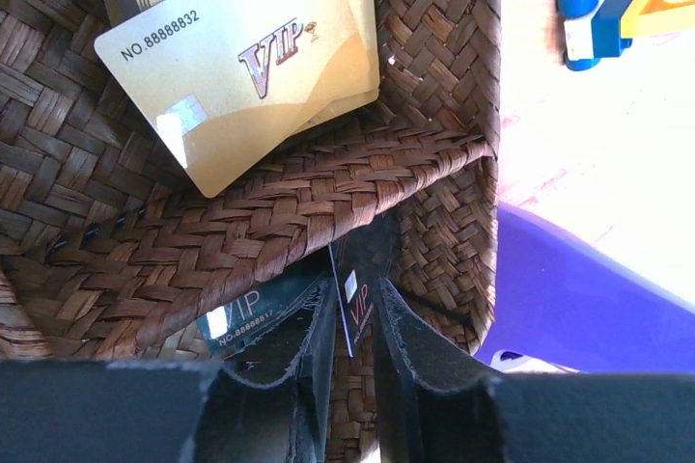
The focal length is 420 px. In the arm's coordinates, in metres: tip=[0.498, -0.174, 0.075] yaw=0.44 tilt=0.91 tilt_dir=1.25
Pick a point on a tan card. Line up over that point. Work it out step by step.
Tan card: pixel (229, 72)
Going straight down, the gripper lands at: (266, 245)
Error right in the picture ≈ -0.030 m
Error up in the picture ≈ 0.070 m
Picture right, in the arm's axes = (cos(yaw), sin(yaw)) = (cos(0.44), sin(0.44)) = (0.905, 0.426)
Picture up, in the arm's axes = (-sin(yaw), cos(yaw)) = (-0.426, 0.905)
Move = error right × picture right + error up × picture up = -0.030 × (0.905, 0.426) + 0.070 × (-0.426, 0.905) = (-0.057, 0.051) m
Goal = tip + move = (0.498, -0.174) + (-0.057, 0.051) = (0.441, -0.123) m
Length of the move = √((-0.057)² + 0.051²) = 0.076 m
Lined up to begin with (within 0.02 m)? 0.076 ≥ 0.02, so no
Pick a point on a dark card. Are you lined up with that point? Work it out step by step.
Dark card: pixel (363, 251)
Going straight down, the gripper lands at: (266, 245)
Error right in the picture ≈ 0.032 m
Error up in the picture ≈ -0.002 m
Picture right, in the arm's axes = (cos(yaw), sin(yaw)) = (cos(0.44), sin(0.44)) = (0.905, 0.426)
Picture up, in the arm's axes = (-sin(yaw), cos(yaw)) = (-0.426, 0.905)
Move = error right × picture right + error up × picture up = 0.032 × (0.905, 0.426) + (-0.002) × (-0.426, 0.905) = (0.030, 0.012) m
Goal = tip + move = (0.498, -0.174) + (0.030, 0.012) = (0.528, -0.162) m
Length of the move = √(0.030² + 0.012²) = 0.032 m
Lined up (within 0.02 m)? 0.032 ≥ 0.02, so no
